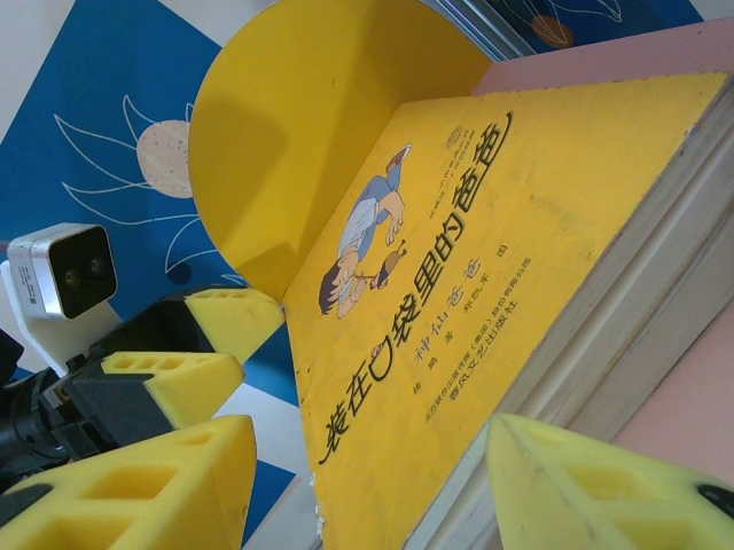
Kindly provide the distance between the point at (163,303) and the point at (421,366). Give it in cm. Digits only.
=> 21.3
How far would I have to move to get from the point at (627,366) to the point at (69,300) in a straight line in cm? Digits only.
=> 24.3
What's nearer the camera in this picture, the point at (627,366) or the point at (421,366)?
=> point at (627,366)
Could you check which is nearer to the camera, the point at (546,79) or the point at (272,296)?
=> point at (546,79)
Tell me how far into the scene the point at (430,89) sits, measured from the camera. Give it in cm. Digits only.
=> 26.9
Depth comparison between the point at (163,303) and the point at (69,300): which is farther?
=> point at (163,303)
I'm wondering how far the point at (546,79) is from the point at (272,296). Give it in cm. Digits only.
=> 19.7
